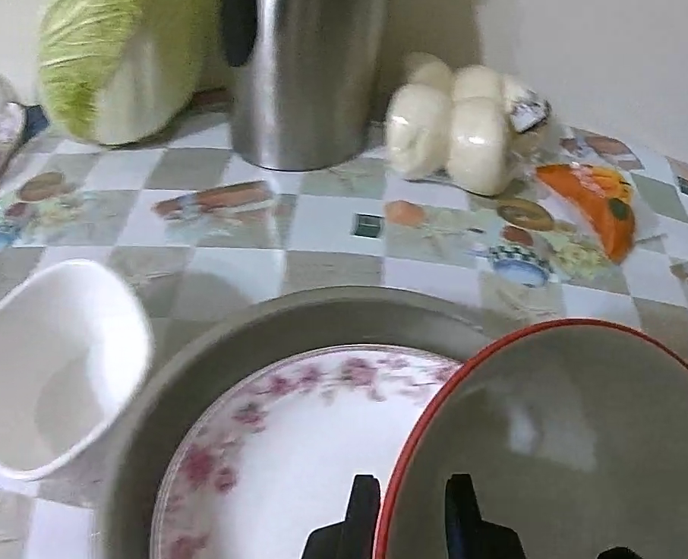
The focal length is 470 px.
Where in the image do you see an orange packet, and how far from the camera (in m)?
(595, 201), 0.340 m

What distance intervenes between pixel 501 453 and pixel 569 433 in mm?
26

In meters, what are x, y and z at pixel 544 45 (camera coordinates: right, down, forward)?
(0.193, -0.254, 0.412)

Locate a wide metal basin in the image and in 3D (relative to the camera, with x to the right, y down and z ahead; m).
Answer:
[261, 334], at (-0.038, 0.024, 0.212)

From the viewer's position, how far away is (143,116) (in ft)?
1.203

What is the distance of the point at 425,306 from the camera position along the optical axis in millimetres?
228

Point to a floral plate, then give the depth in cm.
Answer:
(269, 448), 19.6 cm

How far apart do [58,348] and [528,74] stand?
0.487m

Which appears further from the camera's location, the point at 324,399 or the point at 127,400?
the point at 324,399

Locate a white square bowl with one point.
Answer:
(48, 380)

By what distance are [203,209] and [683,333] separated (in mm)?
393

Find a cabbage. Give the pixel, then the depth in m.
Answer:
[124,23], 0.287 m

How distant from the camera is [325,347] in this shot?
21.8 cm

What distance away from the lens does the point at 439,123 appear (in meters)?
0.339

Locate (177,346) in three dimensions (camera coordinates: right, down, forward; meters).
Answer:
(-0.102, 0.037, 0.271)

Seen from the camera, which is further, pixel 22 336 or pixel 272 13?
pixel 272 13

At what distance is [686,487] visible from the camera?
10.8 cm

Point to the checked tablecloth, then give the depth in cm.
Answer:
(56, 228), 33.4 cm

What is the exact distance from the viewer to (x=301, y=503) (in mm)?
189

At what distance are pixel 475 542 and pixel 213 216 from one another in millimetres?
309

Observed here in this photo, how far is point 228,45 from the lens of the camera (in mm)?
257

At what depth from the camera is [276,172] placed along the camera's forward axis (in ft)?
1.257

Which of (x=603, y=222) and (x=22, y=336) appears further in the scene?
(x=603, y=222)
